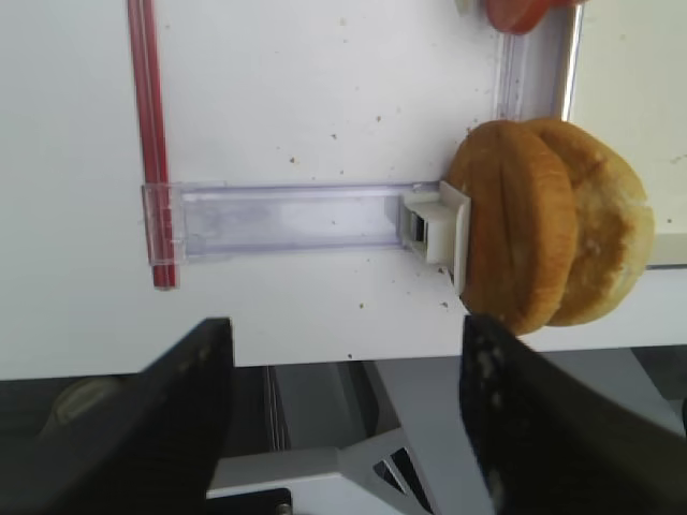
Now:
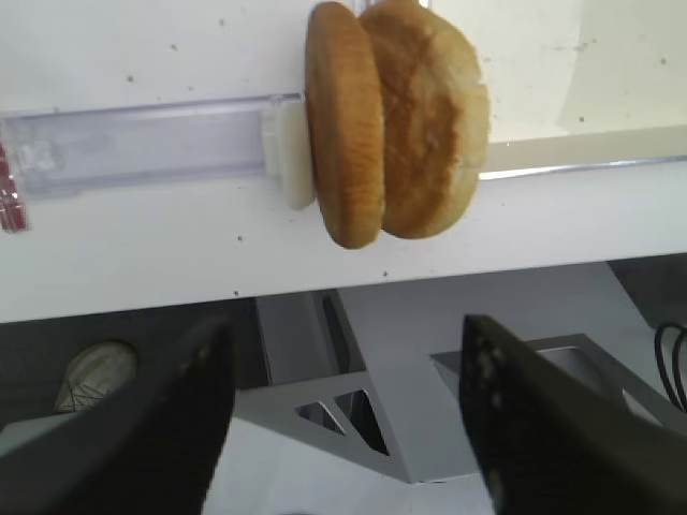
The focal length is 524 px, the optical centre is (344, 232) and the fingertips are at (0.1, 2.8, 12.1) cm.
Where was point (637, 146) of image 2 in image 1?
out of view
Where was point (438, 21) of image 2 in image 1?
[604, 148]
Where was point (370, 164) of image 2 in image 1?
[562, 270]
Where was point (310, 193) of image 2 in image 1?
[464, 279]
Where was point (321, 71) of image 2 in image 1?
[512, 184]
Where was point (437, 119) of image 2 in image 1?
[601, 230]
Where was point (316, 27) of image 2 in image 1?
[502, 145]
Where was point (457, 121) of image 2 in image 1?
[626, 235]
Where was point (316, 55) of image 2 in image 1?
[500, 167]
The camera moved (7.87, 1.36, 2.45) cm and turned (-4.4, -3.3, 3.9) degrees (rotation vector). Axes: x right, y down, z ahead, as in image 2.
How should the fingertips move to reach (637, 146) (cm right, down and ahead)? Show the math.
In image 1: out of view, so can't triangulate
Depth ≈ 24.2 cm
Right of the camera ≈ 13.3 cm
Down from the camera ≈ -3.9 cm
Offset = (right, down, depth) − fingertips = (13.3, -3.9, 24.2) − (0.1, 2.8, 12.1) = (13.2, -6.7, 12.1) cm
Between the fingers? no
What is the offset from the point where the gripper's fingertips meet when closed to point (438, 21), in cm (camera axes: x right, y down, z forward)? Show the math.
In image 1: (604, 148)
Lens distortion: small
Corrected for the turn = (604, 148) rotated by (4.4, 3.3, -3.9) degrees = (640, 83)
Disparity in x = 640 − 438 = 202 px
Pixels from centre = 640 − 344 = 296 px
Depth = (focal length × move right − pixels from centre × move ahead) / disparity = (524 × 7.87 − 296 × 2.45) / 202 = (4123.88 − 725.2) / 202 = 3398.68 / 202 = 16.8 cm
Right of the camera = (x − centre x) × depth / focal length = (438 − 344) × 16.8 / 524 = 3.0 cm
Down from the camera = (y − centre y) × depth / focal length = (21 − 232) × 16.8 / 524 = -6.8 cm
Offset = (right, down, depth) − fingertips = (3.0, -6.8, 16.8) − (0.1, 2.8, 12.1) = (2.9, -9.6, 4.7) cm
Between the fingers? no
